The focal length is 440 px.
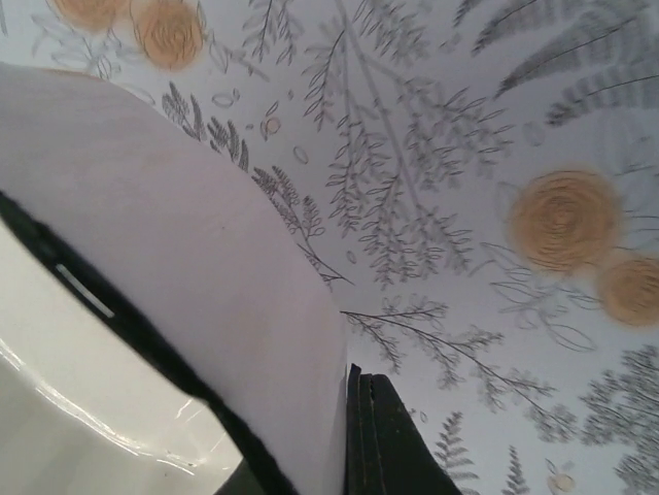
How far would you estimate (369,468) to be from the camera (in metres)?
0.058

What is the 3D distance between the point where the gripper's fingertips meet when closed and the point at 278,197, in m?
0.109

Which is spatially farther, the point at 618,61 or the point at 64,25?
the point at 64,25

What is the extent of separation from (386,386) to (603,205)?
13.6cm

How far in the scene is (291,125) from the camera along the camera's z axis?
18.0 centimetres

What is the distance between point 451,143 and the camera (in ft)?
0.570

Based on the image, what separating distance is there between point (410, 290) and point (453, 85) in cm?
8.3

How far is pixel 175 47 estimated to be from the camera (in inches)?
7.05

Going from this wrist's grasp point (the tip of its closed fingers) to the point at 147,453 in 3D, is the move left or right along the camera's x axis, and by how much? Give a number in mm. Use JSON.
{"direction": "left", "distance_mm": 58}

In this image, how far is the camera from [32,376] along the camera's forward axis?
13.4cm

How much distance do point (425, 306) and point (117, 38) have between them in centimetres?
17.1

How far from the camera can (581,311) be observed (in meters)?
0.181

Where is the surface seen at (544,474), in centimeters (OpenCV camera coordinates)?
(9.5, 10.1, 19.7)

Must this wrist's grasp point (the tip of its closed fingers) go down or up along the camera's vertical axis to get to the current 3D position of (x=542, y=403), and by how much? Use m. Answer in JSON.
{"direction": "down", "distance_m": 0.032}

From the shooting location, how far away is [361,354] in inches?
7.74

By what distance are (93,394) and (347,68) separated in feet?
0.481

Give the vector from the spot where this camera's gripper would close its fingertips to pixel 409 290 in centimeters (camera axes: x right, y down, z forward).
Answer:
(3.5, -1.7, 9.3)

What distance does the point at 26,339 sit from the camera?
0.128 m

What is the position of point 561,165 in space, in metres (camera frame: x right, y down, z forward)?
(0.088, -0.031, 0.170)

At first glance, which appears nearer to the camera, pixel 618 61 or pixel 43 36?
pixel 618 61

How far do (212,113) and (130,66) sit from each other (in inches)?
1.61

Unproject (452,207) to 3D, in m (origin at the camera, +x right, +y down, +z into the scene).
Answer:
(0.049, -0.016, 0.179)

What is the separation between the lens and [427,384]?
19.5 cm

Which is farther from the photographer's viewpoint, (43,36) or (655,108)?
(43,36)

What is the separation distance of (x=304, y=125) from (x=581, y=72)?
0.341 feet
